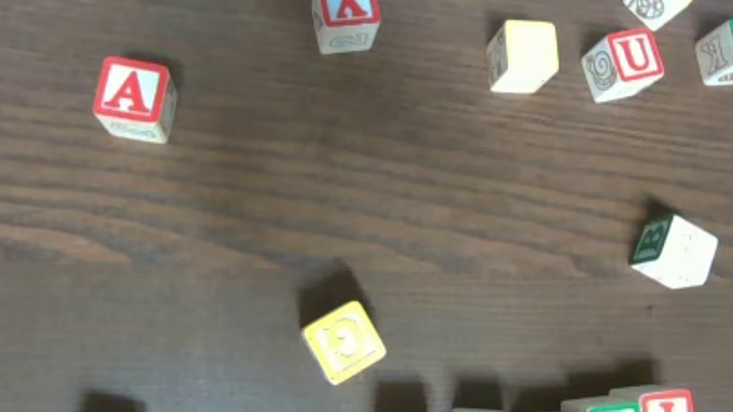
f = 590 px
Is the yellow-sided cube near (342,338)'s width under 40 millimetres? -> Yes.
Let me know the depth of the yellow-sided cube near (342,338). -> Maybe 27.9 centimetres.
